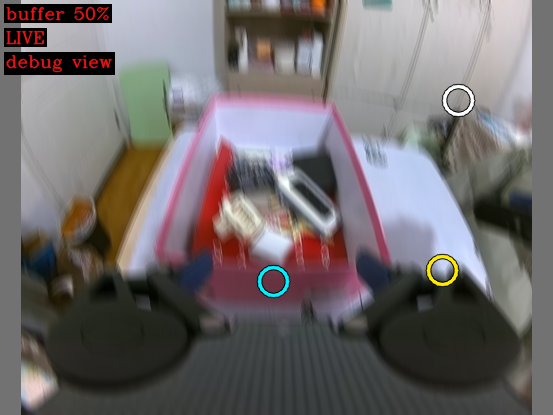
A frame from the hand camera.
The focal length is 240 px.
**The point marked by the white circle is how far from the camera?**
100.4 cm

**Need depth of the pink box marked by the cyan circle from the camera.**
21.8 cm

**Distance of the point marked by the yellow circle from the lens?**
32.7 cm

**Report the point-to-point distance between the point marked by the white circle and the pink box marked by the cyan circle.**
147.2 cm

